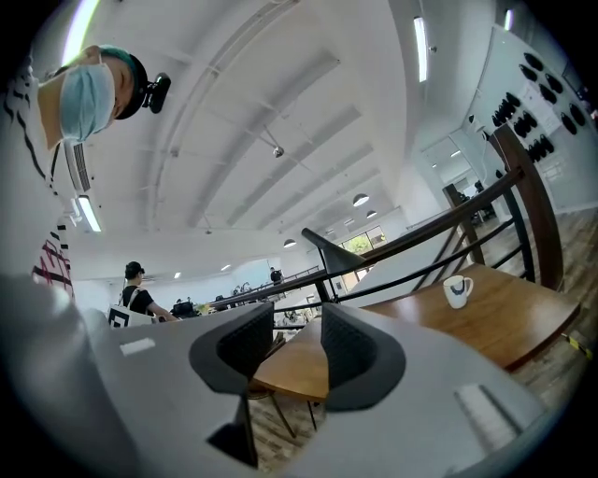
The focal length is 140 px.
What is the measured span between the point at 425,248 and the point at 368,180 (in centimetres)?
487.9

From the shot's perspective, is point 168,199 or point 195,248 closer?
point 168,199

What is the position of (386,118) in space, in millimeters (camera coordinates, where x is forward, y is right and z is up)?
(1844, 1627, 2120)

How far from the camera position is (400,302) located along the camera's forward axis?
2.109ft

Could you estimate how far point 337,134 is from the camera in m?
3.28

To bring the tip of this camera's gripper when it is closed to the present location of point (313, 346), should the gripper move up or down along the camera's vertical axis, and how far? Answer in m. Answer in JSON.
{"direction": "down", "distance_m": 0.470}

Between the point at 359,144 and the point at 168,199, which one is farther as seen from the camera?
the point at 359,144

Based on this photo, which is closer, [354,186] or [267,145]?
[267,145]

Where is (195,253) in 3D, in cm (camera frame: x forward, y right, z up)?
(459.3, -371.1, -66.1)

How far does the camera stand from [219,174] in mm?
3193

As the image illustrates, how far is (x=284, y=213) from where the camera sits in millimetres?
6030

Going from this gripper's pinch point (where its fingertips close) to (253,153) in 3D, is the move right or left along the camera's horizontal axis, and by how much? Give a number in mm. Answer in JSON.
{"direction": "left", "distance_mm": 1017}

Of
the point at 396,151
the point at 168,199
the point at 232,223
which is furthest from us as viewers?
the point at 232,223

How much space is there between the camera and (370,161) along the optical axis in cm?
451.2

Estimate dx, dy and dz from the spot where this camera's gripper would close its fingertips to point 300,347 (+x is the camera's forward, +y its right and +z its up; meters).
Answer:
(0.482, 0.029, -0.499)

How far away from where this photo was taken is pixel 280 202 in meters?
5.51

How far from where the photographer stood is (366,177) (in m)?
5.53

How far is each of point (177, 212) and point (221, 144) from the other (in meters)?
2.63

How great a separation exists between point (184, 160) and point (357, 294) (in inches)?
147.60

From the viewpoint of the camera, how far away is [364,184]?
19.161ft

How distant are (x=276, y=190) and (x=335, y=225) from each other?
3.96 m

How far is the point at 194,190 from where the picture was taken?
3274 millimetres

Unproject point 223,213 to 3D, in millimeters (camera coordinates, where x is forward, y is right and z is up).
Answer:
(4828, -2641, 821)

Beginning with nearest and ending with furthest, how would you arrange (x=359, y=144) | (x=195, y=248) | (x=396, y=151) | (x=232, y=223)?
(x=396, y=151), (x=359, y=144), (x=195, y=248), (x=232, y=223)

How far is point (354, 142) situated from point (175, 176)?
498.5 centimetres

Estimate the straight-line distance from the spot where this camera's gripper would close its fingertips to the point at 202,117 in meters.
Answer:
3.12

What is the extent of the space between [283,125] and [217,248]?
15.718 feet
